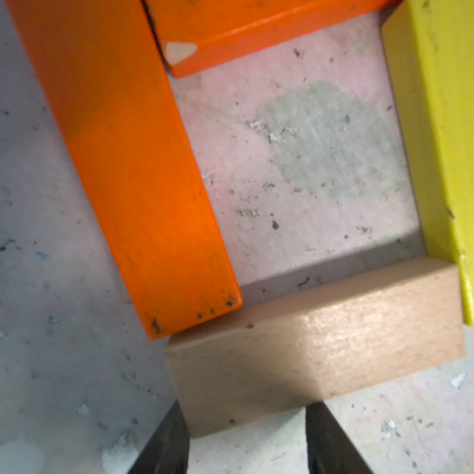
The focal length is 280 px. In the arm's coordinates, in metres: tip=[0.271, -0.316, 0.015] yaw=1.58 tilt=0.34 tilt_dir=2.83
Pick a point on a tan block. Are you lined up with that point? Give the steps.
Tan block: pixel (315, 353)
Where the gripper would land: (247, 401)
Gap right in the picture ≈ 0.018 m
Gap up in the picture ≈ 0.023 m
Picture right, in the arm's axes = (cos(yaw), sin(yaw)) = (cos(1.58), sin(1.58)) = (-0.009, 1.000)
Picture up, in the arm's axes = (-sin(yaw), cos(yaw)) = (-1.000, -0.009)
Move = gap right × picture right + gap up × picture up = 0.018 × (-0.009, 1.000) + 0.023 × (-1.000, -0.009) = (-0.023, 0.018) m
Goal = tip + move = (0.271, -0.316) + (-0.023, 0.018) = (0.248, -0.298) m
Length of the move = √((-0.023)² + 0.018²) = 0.029 m
Lined up (within 0.02 m)? 0.029 ≥ 0.02, so no
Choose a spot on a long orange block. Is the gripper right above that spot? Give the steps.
Long orange block: pixel (126, 159)
Where the gripper would land: (247, 401)
Gap right in the picture ≈ -0.030 m
Gap up in the picture ≈ 0.073 m
Picture right, in the arm's axes = (cos(yaw), sin(yaw)) = (cos(1.58), sin(1.58)) = (-0.009, 1.000)
Picture up, in the arm's axes = (-sin(yaw), cos(yaw)) = (-1.000, -0.009)
Move = gap right × picture right + gap up × picture up = -0.030 × (-0.009, 1.000) + 0.073 × (-1.000, -0.009) = (-0.073, -0.031) m
Goal = tip + move = (0.271, -0.316) + (-0.073, -0.031) = (0.198, -0.347) m
Length of the move = √((-0.073)² + (-0.031)²) = 0.079 m
Lined up (within 0.02 m)? 0.079 ≥ 0.02, so no
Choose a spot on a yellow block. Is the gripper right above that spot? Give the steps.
Yellow block: pixel (468, 151)
Where the gripper would land: (247, 401)
Gap right in the picture ≈ 0.061 m
Gap up in the picture ≈ 0.076 m
Picture right, in the arm's axes = (cos(yaw), sin(yaw)) = (cos(1.58), sin(1.58)) = (-0.009, 1.000)
Picture up, in the arm's axes = (-sin(yaw), cos(yaw)) = (-1.000, -0.009)
Move = gap right × picture right + gap up × picture up = 0.061 × (-0.009, 1.000) + 0.076 × (-1.000, -0.009) = (-0.077, 0.060) m
Goal = tip + move = (0.271, -0.316) + (-0.077, 0.060) = (0.194, -0.256) m
Length of the move = √((-0.077)² + 0.060²) = 0.098 m
Lined up (within 0.02 m)? 0.098 ≥ 0.02, so no
